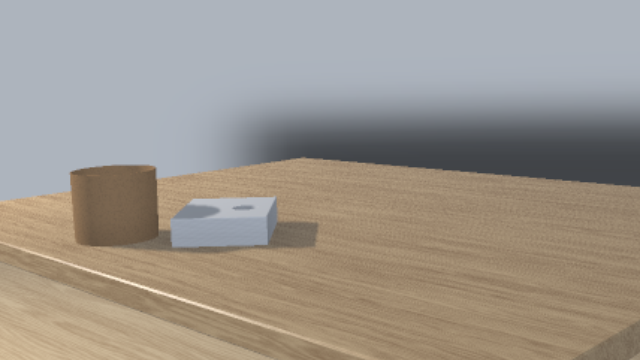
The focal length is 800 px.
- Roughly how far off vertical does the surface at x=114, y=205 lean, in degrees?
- 1°
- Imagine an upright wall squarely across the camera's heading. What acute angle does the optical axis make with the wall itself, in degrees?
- 82°
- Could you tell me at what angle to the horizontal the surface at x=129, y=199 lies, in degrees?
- 89°
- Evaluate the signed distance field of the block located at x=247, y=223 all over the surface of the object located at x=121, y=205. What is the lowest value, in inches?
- 1.4 inches
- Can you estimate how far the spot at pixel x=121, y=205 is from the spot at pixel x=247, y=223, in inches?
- 6.7 inches
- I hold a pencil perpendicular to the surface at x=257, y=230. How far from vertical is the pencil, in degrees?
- 90°
